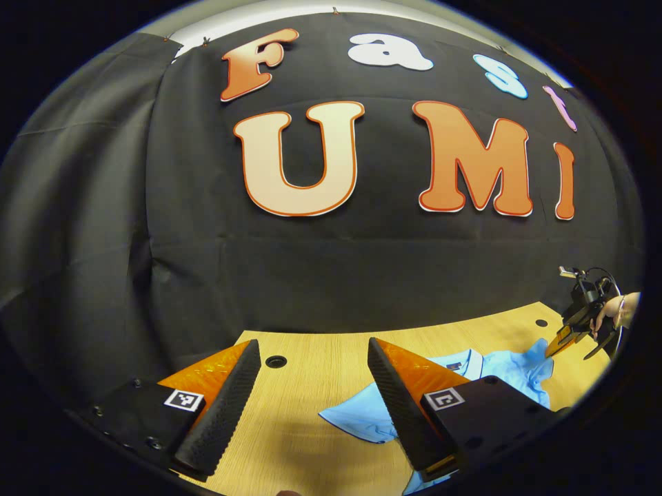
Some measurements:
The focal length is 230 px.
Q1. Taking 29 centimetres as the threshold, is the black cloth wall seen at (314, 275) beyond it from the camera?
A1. yes

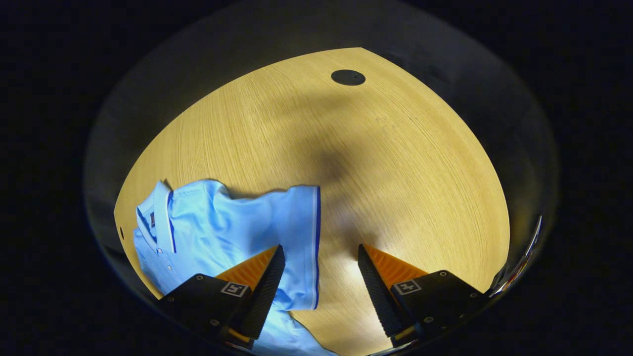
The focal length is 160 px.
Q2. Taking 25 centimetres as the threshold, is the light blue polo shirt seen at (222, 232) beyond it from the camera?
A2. no

